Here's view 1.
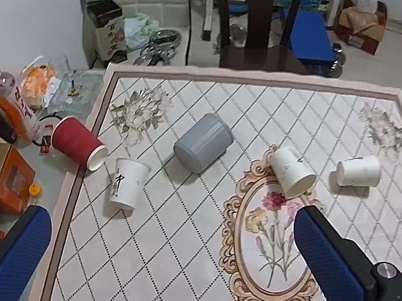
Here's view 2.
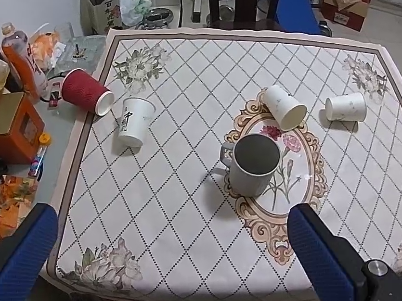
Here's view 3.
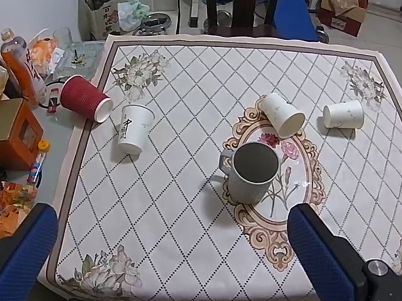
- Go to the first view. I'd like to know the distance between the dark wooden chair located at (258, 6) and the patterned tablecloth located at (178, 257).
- 112 centimeters.
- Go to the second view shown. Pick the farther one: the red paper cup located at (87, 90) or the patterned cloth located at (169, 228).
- The red paper cup.
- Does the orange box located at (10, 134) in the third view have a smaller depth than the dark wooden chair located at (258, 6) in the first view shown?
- Yes.
